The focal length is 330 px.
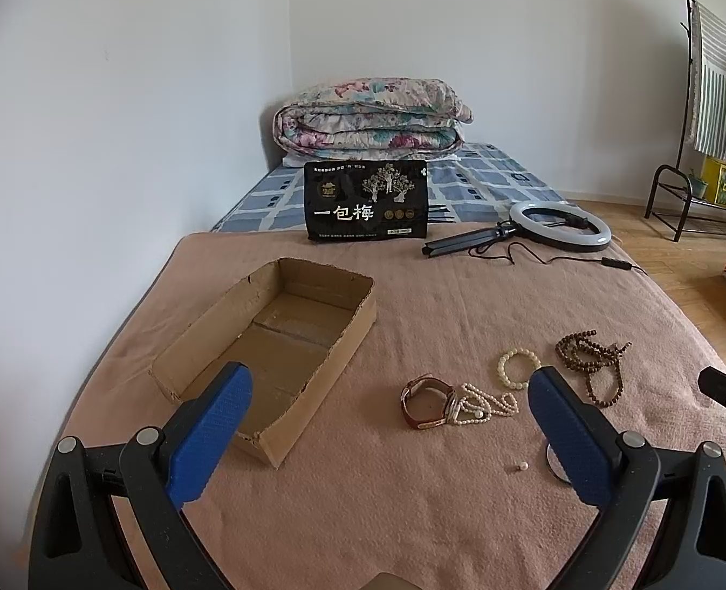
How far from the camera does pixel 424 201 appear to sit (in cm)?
61.0

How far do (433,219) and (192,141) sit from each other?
61.6cm

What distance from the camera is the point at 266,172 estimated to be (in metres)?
1.185

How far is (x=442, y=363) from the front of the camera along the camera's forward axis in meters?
0.382

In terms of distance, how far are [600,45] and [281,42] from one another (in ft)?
5.721

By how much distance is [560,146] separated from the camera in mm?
1521

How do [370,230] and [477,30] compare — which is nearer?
[370,230]

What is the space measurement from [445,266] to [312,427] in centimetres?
35.8

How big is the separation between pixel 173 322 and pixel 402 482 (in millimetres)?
402

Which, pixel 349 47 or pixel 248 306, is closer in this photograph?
pixel 248 306

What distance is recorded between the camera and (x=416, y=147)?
1.152 meters

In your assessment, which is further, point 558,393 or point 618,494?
point 558,393

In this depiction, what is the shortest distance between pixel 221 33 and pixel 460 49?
3.864 feet

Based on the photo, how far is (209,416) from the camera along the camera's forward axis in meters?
0.086

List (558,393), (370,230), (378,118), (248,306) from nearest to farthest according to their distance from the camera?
(558,393)
(248,306)
(370,230)
(378,118)

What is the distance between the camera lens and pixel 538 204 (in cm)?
74.9

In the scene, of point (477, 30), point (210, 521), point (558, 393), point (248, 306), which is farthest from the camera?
point (477, 30)

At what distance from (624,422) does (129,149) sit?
2.794ft

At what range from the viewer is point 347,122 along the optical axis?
1.103 metres

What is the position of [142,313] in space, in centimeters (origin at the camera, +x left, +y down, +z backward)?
(37.7, 3.8, -47.7)

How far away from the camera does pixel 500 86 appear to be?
4.474 feet

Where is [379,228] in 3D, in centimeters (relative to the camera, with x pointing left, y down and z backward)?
(-3.2, -12.6, -62.4)

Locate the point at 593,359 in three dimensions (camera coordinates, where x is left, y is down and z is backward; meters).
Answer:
(-0.297, 0.090, -0.352)
